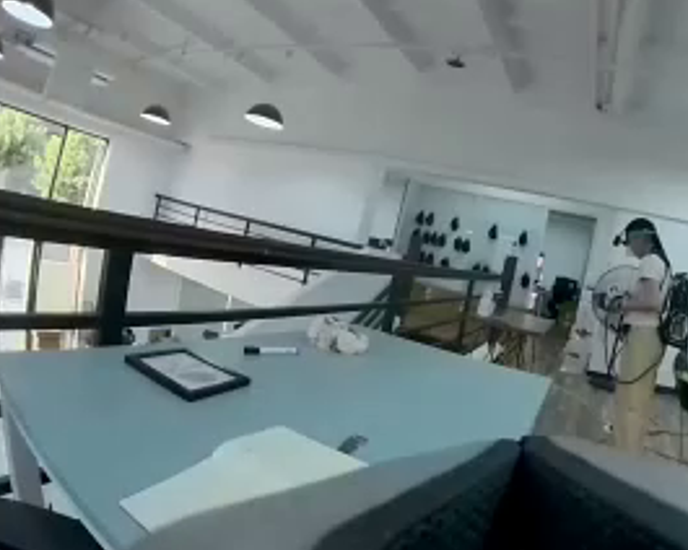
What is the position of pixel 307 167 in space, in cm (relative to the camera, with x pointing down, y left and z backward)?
(-156.7, 57.9, -597.9)

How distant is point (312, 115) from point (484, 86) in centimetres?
262.0

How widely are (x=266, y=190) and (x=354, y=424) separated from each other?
5.921m

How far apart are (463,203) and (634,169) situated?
2345 mm

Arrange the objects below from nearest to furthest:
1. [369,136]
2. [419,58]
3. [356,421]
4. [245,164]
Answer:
1. [356,421]
2. [419,58]
3. [369,136]
4. [245,164]

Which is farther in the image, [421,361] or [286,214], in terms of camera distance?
[286,214]

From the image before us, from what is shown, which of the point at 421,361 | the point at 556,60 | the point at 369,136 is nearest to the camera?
the point at 421,361

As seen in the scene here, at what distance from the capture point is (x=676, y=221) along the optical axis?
335.5 cm

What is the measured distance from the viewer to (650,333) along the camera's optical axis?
1.572 meters

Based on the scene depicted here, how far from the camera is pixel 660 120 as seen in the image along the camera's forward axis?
3456mm

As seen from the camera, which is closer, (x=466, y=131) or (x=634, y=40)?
(x=634, y=40)

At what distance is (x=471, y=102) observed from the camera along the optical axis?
190.43 inches

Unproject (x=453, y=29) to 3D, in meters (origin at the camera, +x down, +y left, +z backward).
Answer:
(-2.793, -1.027, -3.890)

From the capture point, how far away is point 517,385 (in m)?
1.049

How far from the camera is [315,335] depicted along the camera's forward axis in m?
1.179

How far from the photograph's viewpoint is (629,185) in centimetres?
369.7

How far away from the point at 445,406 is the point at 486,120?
15.806 ft

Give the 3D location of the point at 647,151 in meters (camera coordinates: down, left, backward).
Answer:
(-1.529, -3.514, -3.560)

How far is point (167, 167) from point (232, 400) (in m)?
7.334

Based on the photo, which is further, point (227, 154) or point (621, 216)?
point (227, 154)

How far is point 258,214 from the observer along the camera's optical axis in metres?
6.337

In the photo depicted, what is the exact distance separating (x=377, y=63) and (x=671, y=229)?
4.499 metres

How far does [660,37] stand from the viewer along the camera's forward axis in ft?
7.505
